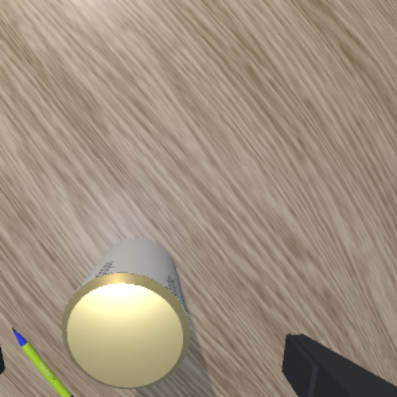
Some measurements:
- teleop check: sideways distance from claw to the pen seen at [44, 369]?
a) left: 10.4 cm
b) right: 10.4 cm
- a
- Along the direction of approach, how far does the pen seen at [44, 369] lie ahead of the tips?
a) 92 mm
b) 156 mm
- b
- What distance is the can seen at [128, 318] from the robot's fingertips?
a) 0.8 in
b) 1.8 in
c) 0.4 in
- b
